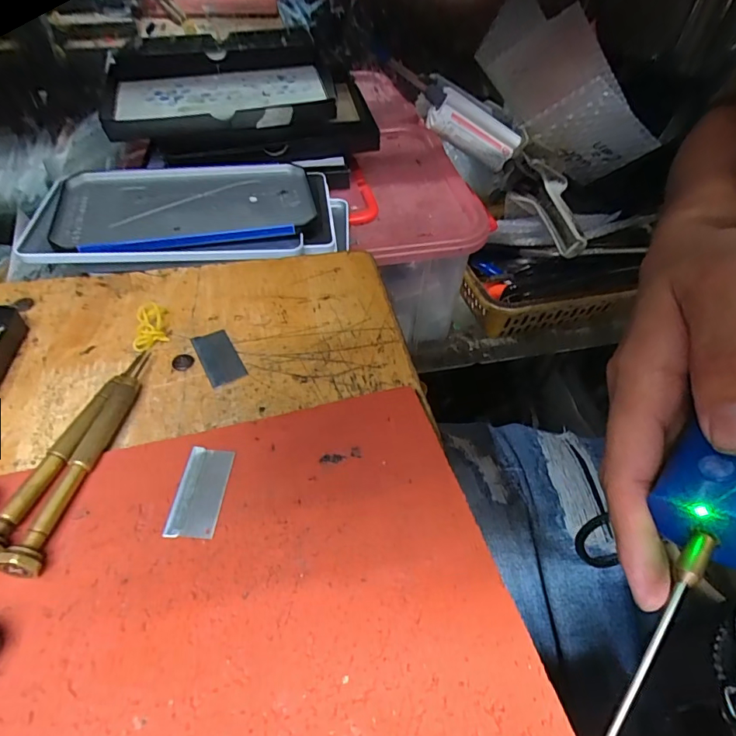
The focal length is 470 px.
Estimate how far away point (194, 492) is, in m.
0.187
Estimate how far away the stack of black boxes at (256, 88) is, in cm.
40.9
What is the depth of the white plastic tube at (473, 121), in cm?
49.1
